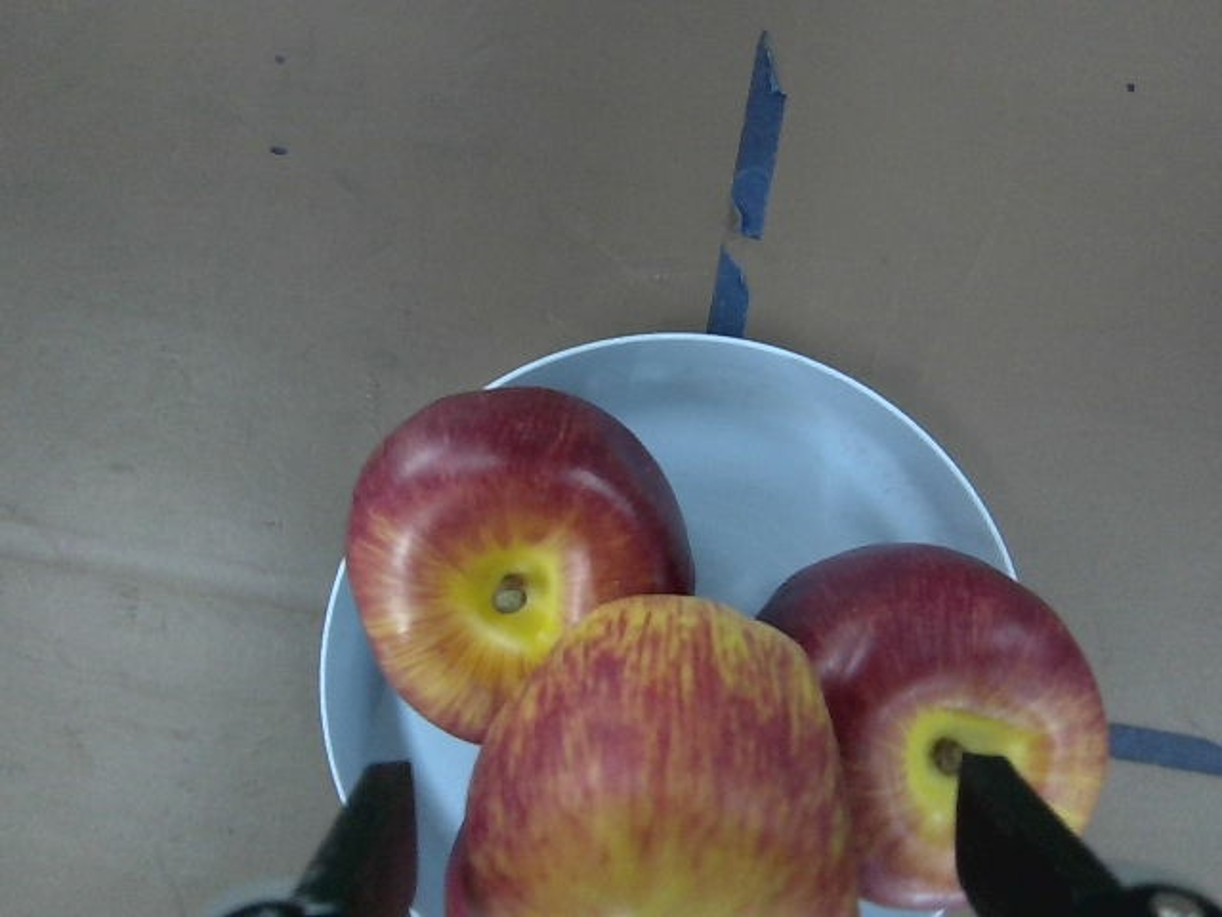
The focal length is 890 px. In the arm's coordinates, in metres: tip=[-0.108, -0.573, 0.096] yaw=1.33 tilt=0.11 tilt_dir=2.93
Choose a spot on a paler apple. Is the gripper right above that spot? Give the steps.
Paler apple: pixel (659, 763)
Spot straight below the gripper: (680, 780)
Offset right in the image: about -0.005 m
Offset up in the image: about 0.017 m
Image right, in the arm's axes = (cos(yaw), sin(yaw)) = (cos(1.33), sin(1.33)) = (0.238, 0.971)
Image up, in the arm's axes = (-sin(yaw), cos(yaw)) = (-0.971, 0.238)
Move = offset right * image right + offset up * image up = -0.005 * (0.238, 0.971) + 0.017 * (-0.971, 0.238) = (-0.018, -0.001) m
Goal = tip + move = (-0.108, -0.573) + (-0.018, -0.001) = (-0.126, -0.574) m
Length of the move = sqrt((-0.018)^2 + (-0.001)^2) = 0.018 m
Lined up (within 0.02 m)? 0.018 < 0.02, so yes
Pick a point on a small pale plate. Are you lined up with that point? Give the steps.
Small pale plate: pixel (802, 442)
Spot straight below the gripper: (680, 780)
Offset right in the image: about 0.037 m
Offset up in the image: about 0.063 m
Image right, in the arm's axes = (cos(yaw), sin(yaw)) = (cos(1.33), sin(1.33)) = (0.238, 0.971)
Image up, in the arm's axes = (-sin(yaw), cos(yaw)) = (-0.971, 0.238)
Move = offset right * image right + offset up * image up = 0.037 * (0.238, 0.971) + 0.063 * (-0.971, 0.238) = (-0.052, 0.051) m
Goal = tip + move = (-0.108, -0.573) + (-0.052, 0.051) = (-0.160, -0.522) m
Length of the move = sqrt((-0.052)^2 + 0.051^2) = 0.073 m
Lined up (within 0.02 m)? 0.073 >= 0.02, so no
